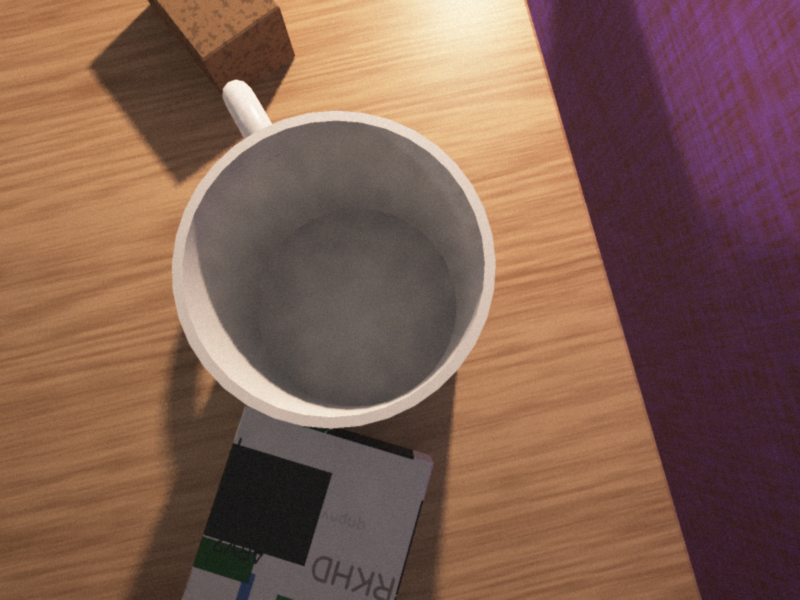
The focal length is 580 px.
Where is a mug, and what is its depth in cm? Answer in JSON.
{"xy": [331, 266], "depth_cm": 25.1}
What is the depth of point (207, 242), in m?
0.18
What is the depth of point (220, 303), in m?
0.20
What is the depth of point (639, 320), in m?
0.39
